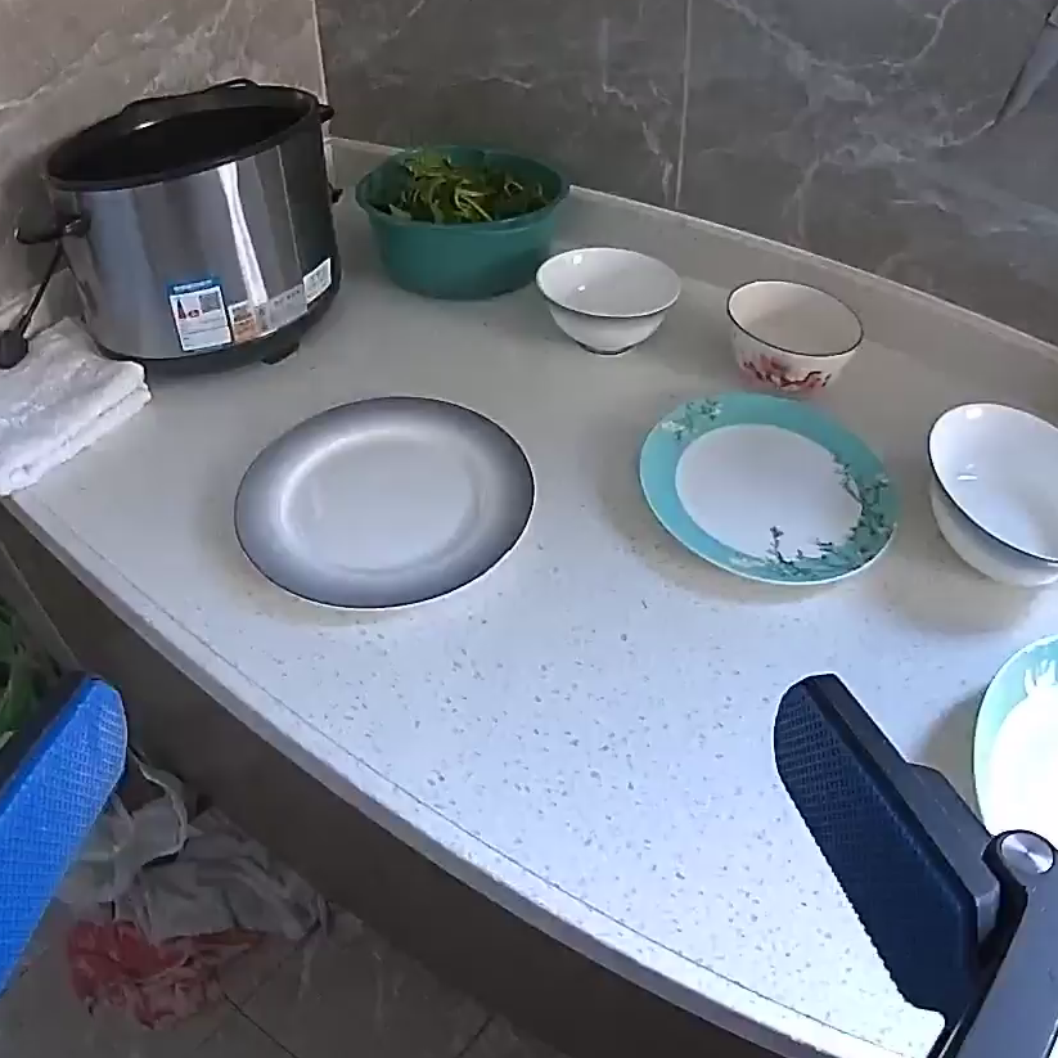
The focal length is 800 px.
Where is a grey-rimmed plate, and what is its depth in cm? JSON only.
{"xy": [386, 500], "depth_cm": 54.2}
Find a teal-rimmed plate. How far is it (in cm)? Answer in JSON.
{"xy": [769, 487], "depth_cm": 52.7}
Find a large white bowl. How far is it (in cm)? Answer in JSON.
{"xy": [1022, 490], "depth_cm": 48.9}
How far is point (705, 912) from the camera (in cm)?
31.9
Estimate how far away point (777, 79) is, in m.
0.593
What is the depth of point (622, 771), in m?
0.381
